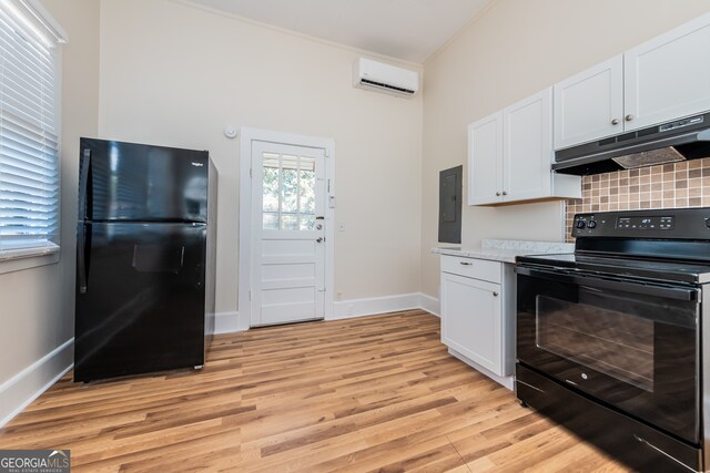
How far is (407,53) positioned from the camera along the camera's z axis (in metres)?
3.63

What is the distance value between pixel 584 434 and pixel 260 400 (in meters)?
1.78

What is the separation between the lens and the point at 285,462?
1331 mm

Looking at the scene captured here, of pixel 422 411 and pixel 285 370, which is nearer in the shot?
pixel 422 411

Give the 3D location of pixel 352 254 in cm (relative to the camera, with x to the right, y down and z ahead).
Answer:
(-3, 22, 355)

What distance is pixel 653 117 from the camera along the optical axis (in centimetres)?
145

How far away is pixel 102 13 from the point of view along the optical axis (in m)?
2.60

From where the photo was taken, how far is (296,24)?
3125 mm

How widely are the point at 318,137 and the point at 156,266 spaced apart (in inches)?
83.8

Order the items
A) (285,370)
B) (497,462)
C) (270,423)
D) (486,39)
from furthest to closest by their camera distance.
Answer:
1. (486,39)
2. (285,370)
3. (270,423)
4. (497,462)

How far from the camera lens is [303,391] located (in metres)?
1.92

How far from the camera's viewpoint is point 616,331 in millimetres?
1339

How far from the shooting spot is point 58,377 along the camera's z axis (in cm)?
202

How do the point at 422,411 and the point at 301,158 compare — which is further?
the point at 301,158

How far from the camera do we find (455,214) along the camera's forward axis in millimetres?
3311

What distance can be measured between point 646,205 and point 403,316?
244 centimetres

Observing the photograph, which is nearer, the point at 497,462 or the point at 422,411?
the point at 497,462

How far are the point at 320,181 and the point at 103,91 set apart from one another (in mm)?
2109

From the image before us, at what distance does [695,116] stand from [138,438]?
3.06 metres

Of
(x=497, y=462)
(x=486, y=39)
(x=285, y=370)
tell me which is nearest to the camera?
(x=497, y=462)

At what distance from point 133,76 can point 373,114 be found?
8.13 feet

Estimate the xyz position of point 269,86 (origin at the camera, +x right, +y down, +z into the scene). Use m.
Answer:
(-0.94, -1.63, 3.16)

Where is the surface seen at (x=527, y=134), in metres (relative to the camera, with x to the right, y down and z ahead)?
(1.26, -0.75, 2.12)
